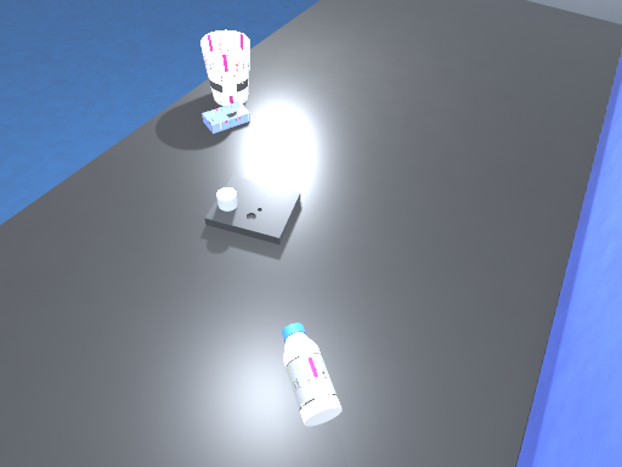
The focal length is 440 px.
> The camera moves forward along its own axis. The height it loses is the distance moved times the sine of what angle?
About 50 deg.
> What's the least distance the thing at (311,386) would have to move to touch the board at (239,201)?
About 16.2 cm.
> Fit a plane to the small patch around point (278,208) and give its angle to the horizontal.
About 0 deg.
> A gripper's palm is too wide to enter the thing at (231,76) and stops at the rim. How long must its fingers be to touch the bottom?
About 11.7 cm.
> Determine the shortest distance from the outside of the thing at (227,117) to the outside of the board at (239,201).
About 14.7 cm.
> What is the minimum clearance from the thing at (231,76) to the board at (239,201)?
About 23.1 cm.
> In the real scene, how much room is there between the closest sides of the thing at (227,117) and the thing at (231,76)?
About 1.5 cm.
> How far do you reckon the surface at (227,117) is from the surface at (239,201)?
About 23.2 cm.
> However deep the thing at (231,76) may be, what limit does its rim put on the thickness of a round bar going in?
About 9.4 cm.
